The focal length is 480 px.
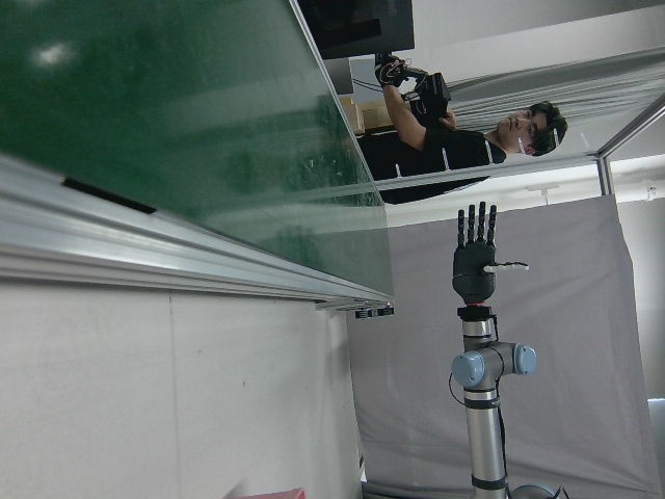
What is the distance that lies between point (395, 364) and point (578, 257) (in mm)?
703

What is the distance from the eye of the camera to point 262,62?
32.4 cm

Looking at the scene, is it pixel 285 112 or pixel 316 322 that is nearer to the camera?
pixel 285 112

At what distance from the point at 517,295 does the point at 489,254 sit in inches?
16.34

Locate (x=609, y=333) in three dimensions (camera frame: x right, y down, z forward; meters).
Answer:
(0.882, 0.268, 1.533)

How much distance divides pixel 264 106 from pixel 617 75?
8.877ft

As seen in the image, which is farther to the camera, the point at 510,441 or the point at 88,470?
the point at 510,441

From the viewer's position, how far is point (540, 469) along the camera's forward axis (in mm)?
1527

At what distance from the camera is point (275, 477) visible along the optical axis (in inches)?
33.12

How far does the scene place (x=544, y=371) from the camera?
1.56 meters

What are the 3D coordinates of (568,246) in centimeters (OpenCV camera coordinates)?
(77.9, -0.8, 159.0)

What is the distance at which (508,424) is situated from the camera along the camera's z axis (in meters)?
1.57

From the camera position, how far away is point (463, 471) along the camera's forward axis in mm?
1582

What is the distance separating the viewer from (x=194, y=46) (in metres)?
0.22

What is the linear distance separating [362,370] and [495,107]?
1.87 meters

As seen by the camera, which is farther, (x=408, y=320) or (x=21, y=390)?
(x=408, y=320)

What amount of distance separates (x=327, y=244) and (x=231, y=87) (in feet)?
0.87

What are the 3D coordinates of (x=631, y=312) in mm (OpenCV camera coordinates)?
(948, 201, 1526)

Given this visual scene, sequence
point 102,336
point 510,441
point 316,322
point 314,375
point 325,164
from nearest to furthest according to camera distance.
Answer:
point 102,336
point 325,164
point 314,375
point 316,322
point 510,441

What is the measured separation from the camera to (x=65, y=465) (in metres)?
0.38

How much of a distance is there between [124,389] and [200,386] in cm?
15.5

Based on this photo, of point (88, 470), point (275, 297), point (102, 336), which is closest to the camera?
point (88, 470)

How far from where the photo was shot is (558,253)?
5.232ft
